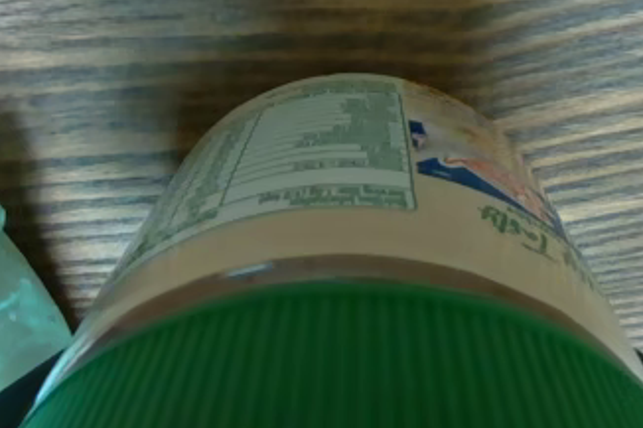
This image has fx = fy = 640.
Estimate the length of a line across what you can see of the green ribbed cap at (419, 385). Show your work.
Real size ≈ 5.5 cm
Edges: (60, 385), (640, 385)
Size in pixels = 640 - 60 = 580 px
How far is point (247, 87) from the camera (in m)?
0.108
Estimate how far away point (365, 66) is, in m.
0.107
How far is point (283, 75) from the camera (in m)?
0.107
